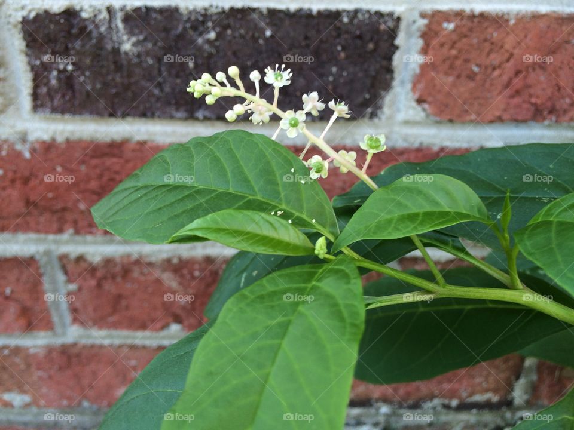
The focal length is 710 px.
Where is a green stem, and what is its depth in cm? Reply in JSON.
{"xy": [391, 272], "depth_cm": 26.2}
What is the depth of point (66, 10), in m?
0.37
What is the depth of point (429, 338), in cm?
33.8
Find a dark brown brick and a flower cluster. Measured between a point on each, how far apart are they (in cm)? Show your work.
Dark brown brick: at (213, 43), depth ≈ 37.2 cm
Flower cluster: at (287, 116), depth ≈ 26.5 cm
Difference in the image plane ≈ 6.5 cm
Depth difference = 37.2 - 26.5 = 10.7 cm
Total distance = sqrt(difference in the image plane^2 + depth difference^2) = sqrt(6.5^2 + 10.7^2) = 12.5 cm
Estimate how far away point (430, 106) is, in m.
0.39
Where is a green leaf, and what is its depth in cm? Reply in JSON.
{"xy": [214, 187], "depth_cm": 27.4}
